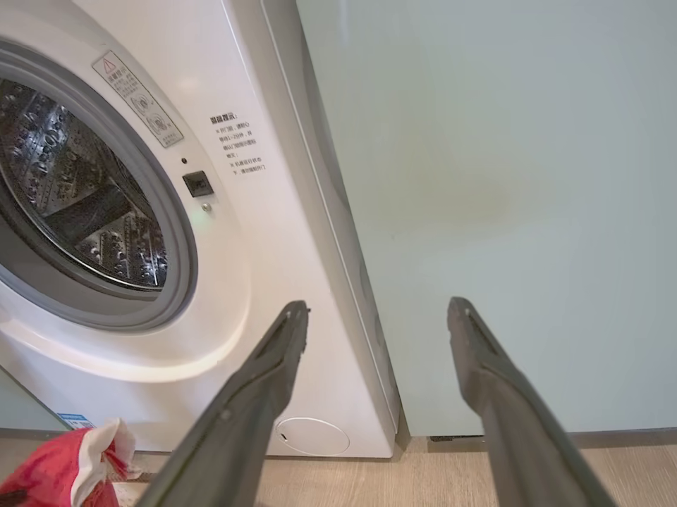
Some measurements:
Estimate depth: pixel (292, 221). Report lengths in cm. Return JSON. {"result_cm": 31.0}
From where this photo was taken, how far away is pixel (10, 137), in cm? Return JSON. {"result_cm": 50.1}
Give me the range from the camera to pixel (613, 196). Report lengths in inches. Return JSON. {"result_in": 9.9}
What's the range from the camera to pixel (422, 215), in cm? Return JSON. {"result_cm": 29.0}
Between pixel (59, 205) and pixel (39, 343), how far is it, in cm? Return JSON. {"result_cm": 21.5}
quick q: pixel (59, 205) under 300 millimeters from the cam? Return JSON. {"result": false}
